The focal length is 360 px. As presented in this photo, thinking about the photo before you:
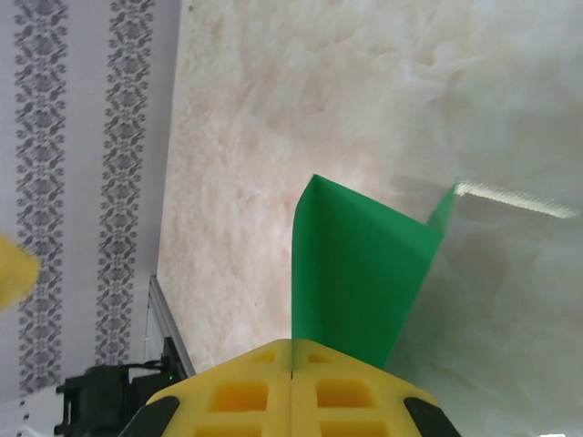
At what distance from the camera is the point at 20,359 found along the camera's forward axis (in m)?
0.687

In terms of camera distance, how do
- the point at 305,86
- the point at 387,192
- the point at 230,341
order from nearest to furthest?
the point at 387,192 < the point at 305,86 < the point at 230,341

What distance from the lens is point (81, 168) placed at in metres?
0.653

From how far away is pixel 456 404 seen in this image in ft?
0.490

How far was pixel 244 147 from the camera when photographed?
0.349 meters

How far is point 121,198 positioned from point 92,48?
0.879 ft

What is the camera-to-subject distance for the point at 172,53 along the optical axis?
662 mm

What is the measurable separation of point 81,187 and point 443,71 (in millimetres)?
680

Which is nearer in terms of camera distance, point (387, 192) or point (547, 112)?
point (547, 112)

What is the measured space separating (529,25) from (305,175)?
15.2 centimetres

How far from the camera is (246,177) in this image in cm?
34.4

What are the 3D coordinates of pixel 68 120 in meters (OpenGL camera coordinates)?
(-0.393, 0.179, -0.624)

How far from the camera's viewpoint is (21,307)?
26.09 inches

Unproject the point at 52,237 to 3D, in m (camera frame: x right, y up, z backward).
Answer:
(-0.445, -0.027, -0.659)

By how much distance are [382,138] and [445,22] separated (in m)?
0.059

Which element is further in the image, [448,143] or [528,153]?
[448,143]

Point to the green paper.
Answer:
[364, 264]

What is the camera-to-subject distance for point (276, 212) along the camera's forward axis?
0.952 feet
